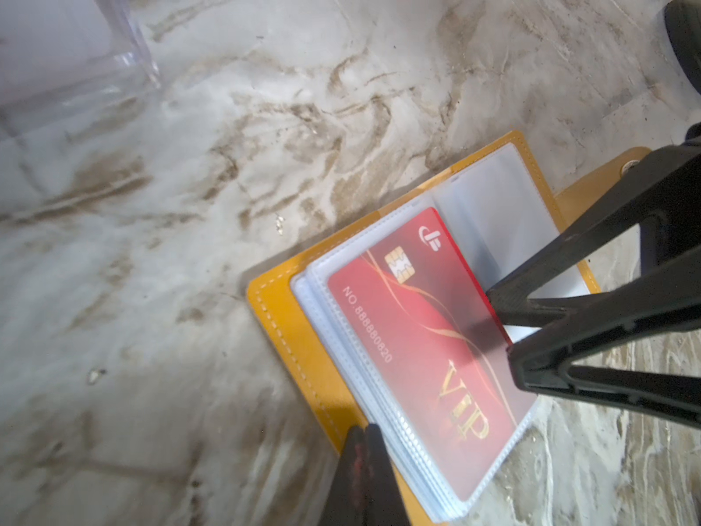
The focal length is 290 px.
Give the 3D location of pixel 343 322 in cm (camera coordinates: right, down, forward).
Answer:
(-0.2, 1.8, 9.4)

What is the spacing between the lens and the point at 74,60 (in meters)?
0.086

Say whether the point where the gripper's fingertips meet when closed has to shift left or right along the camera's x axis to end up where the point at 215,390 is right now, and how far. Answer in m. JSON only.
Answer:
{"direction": "left", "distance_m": 0.043}

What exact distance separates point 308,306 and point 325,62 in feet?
0.322

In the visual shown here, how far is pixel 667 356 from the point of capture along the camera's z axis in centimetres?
18.0

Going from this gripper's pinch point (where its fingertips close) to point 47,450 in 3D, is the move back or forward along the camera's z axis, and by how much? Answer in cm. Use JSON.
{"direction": "back", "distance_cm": 1.9}

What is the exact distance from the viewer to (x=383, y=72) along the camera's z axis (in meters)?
0.140

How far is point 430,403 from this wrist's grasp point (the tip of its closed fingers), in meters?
0.027

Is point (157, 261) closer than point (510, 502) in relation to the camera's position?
Yes

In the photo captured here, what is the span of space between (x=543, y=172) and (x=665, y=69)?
246 mm

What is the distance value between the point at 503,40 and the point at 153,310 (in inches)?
8.95

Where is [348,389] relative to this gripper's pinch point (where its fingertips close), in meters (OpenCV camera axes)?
(-0.004, -0.016, 0.005)

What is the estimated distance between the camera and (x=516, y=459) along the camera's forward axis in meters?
0.121

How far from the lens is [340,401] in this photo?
0.095 metres

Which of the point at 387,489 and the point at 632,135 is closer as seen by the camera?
the point at 387,489

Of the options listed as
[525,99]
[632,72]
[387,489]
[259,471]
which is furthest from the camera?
[632,72]

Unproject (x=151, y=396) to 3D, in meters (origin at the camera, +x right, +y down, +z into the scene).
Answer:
(-0.054, 0.034, 0.082)

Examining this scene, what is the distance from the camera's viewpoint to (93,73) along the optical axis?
3.58 inches

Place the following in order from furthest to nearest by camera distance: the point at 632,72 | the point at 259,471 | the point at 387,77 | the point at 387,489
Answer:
the point at 632,72 → the point at 387,77 → the point at 259,471 → the point at 387,489

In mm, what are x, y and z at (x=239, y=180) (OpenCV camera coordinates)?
(-38, -26, 104)

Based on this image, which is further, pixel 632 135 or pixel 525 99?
pixel 632 135

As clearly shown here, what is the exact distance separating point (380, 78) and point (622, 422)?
20.8cm

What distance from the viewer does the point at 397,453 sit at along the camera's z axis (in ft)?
0.313

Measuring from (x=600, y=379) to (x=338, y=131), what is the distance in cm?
12.2

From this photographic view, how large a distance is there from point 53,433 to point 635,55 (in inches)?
16.76

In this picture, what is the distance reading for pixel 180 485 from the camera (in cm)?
8.0

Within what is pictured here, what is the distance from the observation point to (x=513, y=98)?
175 millimetres
